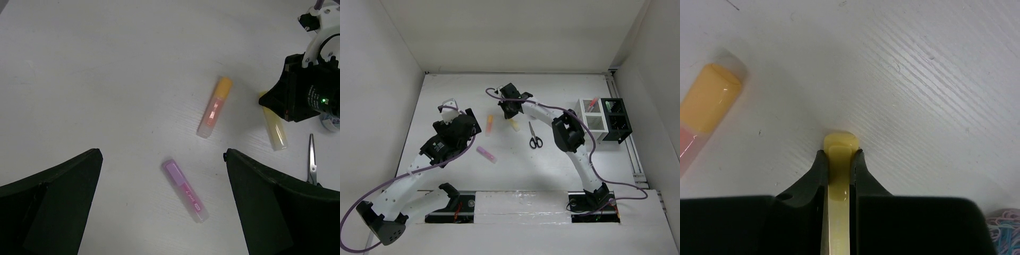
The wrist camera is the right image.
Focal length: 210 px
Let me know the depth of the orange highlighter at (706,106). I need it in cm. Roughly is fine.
13

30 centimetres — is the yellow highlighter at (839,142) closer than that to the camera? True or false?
true

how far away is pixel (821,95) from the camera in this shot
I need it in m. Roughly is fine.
0.14

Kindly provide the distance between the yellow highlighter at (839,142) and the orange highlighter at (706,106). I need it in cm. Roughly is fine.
8

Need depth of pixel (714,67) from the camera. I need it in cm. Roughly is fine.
12

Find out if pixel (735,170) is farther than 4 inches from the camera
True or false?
true

